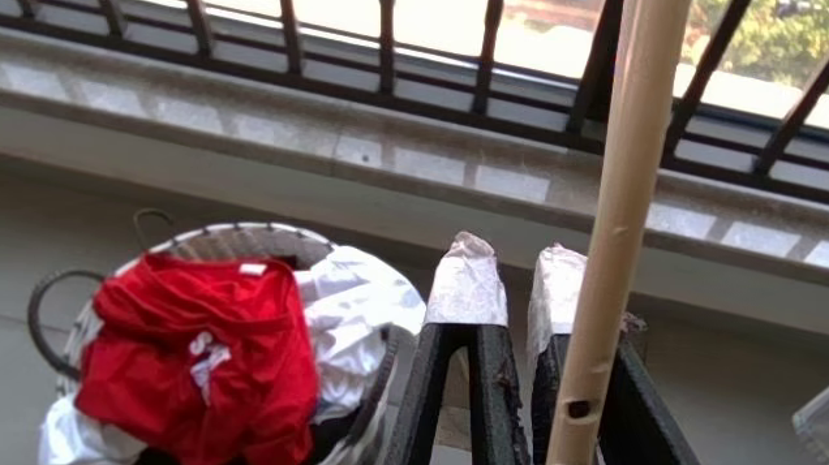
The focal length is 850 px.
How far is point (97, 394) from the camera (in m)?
0.925
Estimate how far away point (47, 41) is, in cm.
122.1
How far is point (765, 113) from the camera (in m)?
1.120
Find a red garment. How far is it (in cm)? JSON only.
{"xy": [200, 315], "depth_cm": 92.1}
